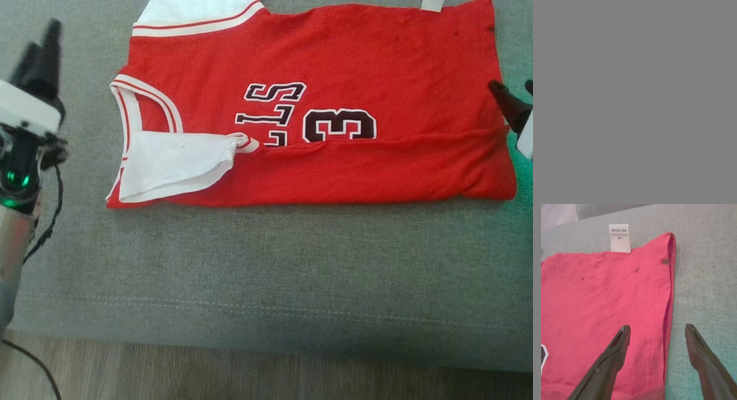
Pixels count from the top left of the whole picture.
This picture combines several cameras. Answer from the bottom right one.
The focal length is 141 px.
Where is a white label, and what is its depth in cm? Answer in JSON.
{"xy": [619, 238], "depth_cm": 18.2}
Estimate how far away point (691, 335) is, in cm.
9.2
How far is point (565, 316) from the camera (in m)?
0.175
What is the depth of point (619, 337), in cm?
9.9
